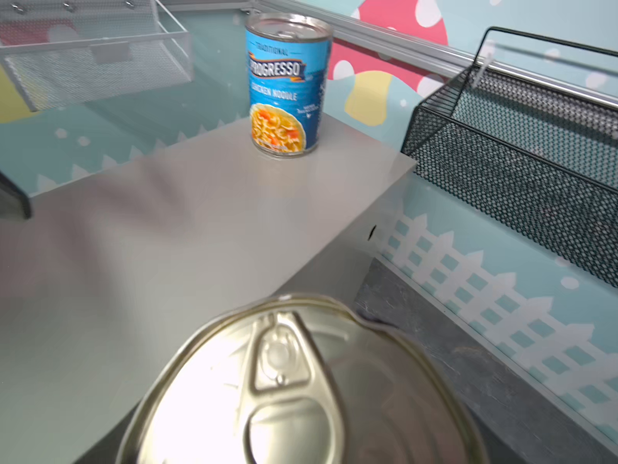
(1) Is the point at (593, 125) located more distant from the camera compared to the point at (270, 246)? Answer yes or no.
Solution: Yes.
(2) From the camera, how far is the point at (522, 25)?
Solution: Approx. 34.4 cm.
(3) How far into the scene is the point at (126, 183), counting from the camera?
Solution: Approx. 24.2 cm.
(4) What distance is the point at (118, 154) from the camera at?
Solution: Approx. 59.8 cm.
